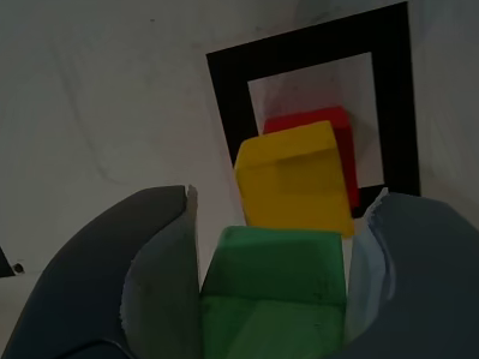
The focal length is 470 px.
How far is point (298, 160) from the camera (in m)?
0.181
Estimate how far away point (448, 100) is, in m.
0.232
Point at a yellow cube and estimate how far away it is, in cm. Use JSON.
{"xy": [289, 180], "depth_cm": 18.4}
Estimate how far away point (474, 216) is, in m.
0.256
